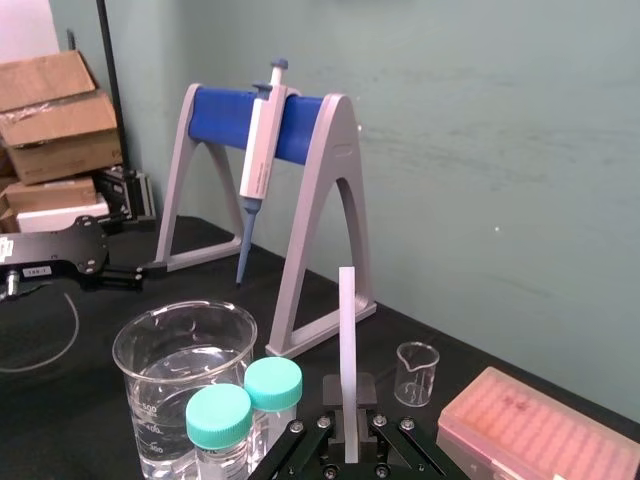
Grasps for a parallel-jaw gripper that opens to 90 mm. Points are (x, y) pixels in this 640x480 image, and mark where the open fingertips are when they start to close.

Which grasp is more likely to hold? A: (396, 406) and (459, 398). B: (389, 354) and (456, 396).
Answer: B

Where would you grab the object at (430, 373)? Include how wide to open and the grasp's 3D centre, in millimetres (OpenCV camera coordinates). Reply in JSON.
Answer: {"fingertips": [[383, 371], [445, 386]], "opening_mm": 60, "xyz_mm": [87, 129, 381]}

